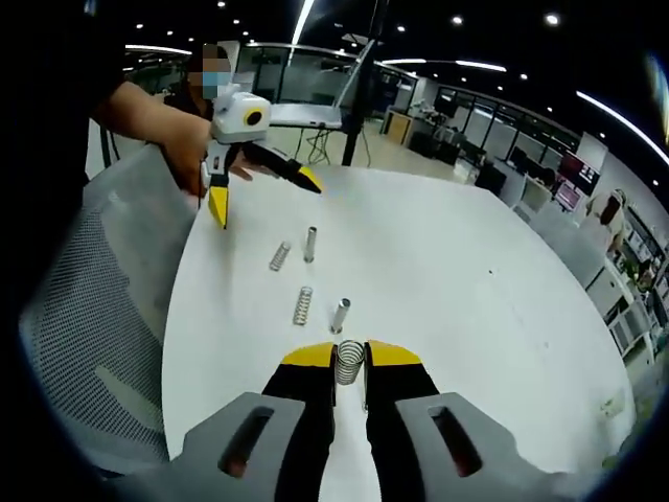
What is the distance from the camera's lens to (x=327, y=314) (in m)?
0.274

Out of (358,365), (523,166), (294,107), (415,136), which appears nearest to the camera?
(358,365)

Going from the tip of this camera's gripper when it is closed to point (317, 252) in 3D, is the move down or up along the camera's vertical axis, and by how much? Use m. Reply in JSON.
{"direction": "up", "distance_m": 0.053}

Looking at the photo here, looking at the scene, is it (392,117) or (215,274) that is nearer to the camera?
(215,274)

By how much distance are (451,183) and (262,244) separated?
2.789 feet

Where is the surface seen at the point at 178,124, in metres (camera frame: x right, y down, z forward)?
(-0.249, -0.184, 0.226)

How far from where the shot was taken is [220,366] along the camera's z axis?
0.186m

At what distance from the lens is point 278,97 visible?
432.3 centimetres

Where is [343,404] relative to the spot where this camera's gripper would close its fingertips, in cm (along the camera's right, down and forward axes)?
(-0.4, 10.1, 6.2)

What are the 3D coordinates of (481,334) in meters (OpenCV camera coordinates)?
(0.223, 0.141, 0.286)

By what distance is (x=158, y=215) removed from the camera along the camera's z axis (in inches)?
10.27

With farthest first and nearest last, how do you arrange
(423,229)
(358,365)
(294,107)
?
(294,107)
(423,229)
(358,365)

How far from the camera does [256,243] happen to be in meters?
0.346

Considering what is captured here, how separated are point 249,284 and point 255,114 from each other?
0.749 ft

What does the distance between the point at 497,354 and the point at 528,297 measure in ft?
0.785

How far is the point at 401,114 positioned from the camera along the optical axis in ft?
14.708

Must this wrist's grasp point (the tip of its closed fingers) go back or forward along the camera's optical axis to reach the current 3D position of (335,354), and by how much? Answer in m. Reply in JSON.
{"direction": "back", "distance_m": 0.028}

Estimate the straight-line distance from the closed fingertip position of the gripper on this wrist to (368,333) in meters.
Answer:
0.149

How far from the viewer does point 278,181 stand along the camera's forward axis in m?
0.533

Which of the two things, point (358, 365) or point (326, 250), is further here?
point (326, 250)

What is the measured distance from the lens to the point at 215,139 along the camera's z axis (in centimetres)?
23.4

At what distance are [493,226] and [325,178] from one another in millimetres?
583

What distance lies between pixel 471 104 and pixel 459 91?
1.829ft

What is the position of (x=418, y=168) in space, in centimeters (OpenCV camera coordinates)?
(135.6, -140.2, 363.6)

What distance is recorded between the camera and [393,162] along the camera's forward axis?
355.2 centimetres

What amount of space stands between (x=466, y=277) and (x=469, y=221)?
0.979 ft

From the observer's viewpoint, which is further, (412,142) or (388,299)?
(412,142)
